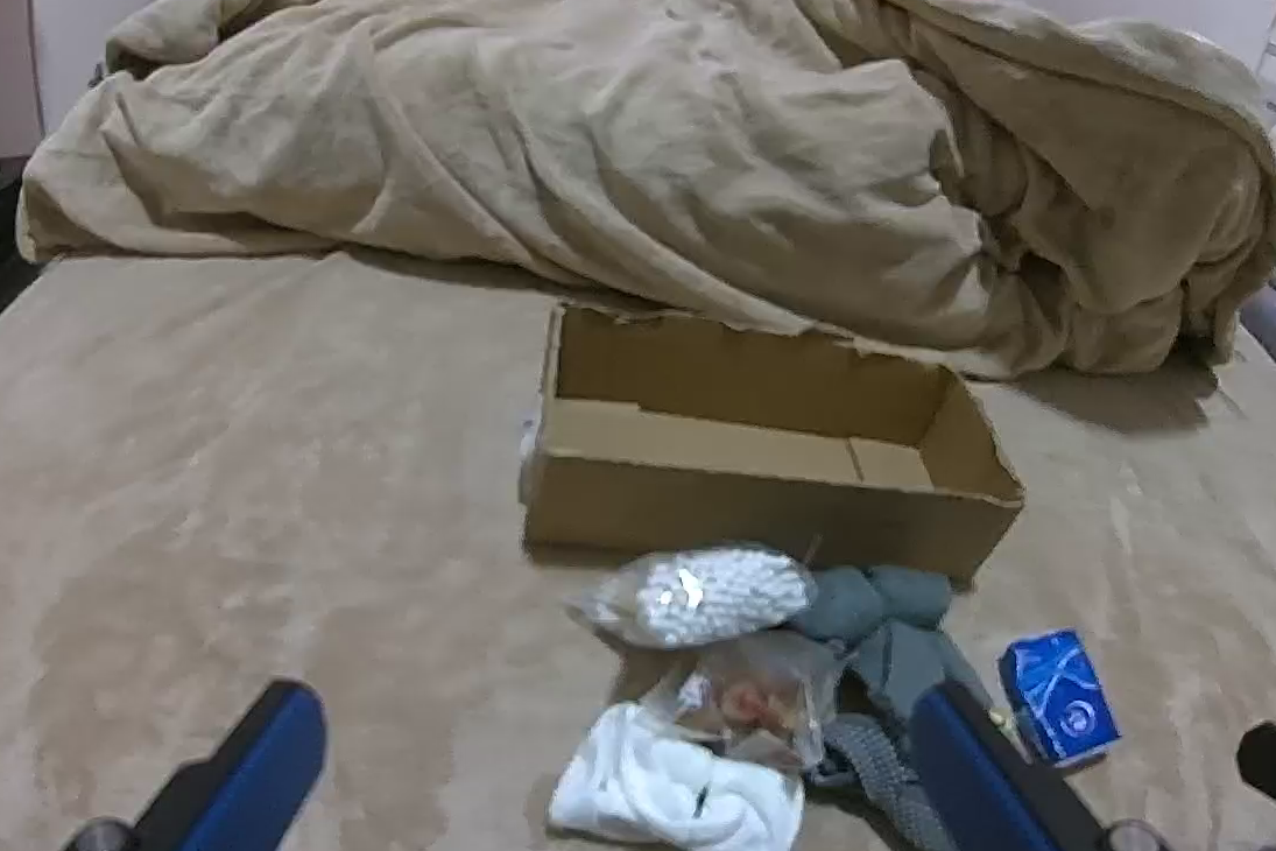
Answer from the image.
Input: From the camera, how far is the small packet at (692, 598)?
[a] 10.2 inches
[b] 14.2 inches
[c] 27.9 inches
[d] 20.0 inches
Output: a
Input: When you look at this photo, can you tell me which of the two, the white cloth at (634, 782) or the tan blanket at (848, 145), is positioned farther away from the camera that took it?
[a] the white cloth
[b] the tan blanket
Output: b
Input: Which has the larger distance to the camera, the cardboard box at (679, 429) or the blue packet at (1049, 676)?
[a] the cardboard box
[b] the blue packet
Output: a
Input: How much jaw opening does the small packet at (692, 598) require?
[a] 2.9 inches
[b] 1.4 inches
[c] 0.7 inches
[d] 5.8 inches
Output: b
